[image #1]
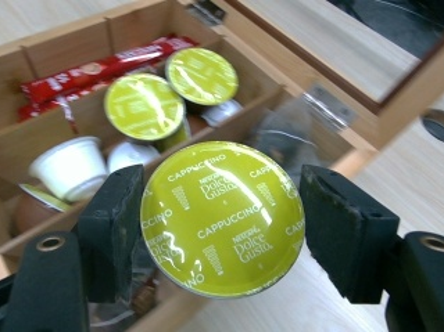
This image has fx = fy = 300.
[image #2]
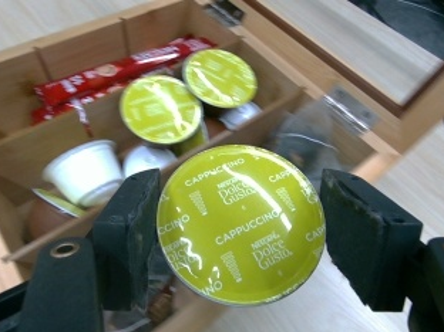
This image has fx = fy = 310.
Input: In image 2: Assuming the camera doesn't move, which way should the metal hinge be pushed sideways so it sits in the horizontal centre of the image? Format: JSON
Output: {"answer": "left"}
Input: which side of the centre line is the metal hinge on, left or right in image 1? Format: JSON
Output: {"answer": "right"}
